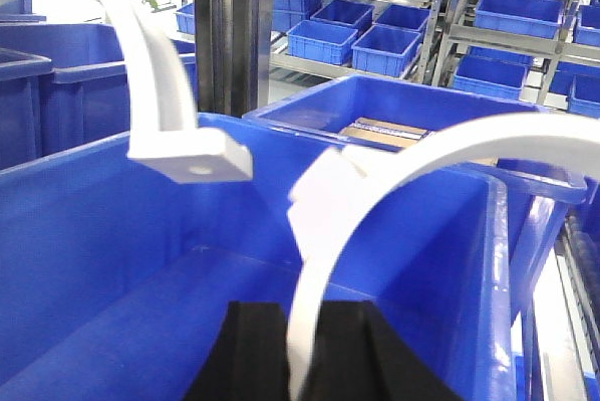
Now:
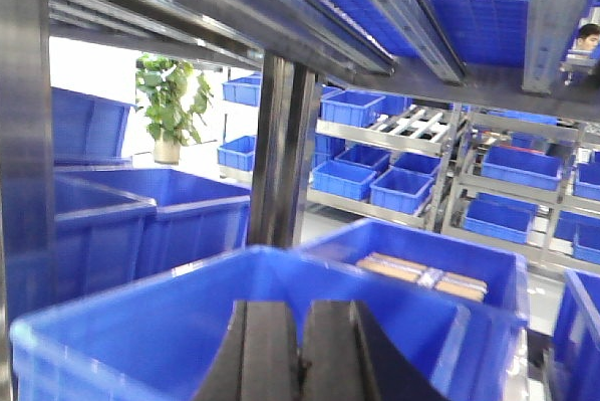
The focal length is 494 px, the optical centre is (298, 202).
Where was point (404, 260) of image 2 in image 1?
[398, 124]
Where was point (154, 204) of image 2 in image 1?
[48, 63]
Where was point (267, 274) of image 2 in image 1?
hidden
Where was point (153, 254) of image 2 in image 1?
[63, 134]
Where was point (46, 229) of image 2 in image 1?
out of view
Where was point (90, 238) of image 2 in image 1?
out of view
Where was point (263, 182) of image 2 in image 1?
[210, 28]
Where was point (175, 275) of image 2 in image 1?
[46, 162]
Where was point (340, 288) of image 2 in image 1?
hidden
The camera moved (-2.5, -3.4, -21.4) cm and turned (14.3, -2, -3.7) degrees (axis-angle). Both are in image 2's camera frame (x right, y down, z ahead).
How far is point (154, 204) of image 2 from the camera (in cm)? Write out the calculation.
Match in image 1: (48, 63)
Lens distortion: small
With the camera's turn undone = (48, 63) rotated by (-14.3, 2, 3.7) degrees = (84, 177)
Disparity in x = 84 - 154 = -70 px
Pixels from centre = 84 - 298 = -214 px
Depth = (focal length × move right - pixels from centre × move ahead) / disparity = (494 × (-2.5) - (-214) × (-21.4)) / (-70) = (-1235 - 4579.6) / (-70) = -5814.6 / (-70) = 83.1 cm
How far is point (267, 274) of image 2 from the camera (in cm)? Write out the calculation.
Match in image 1: hidden, so can't triangulate
Depth ≈ 76.6 cm
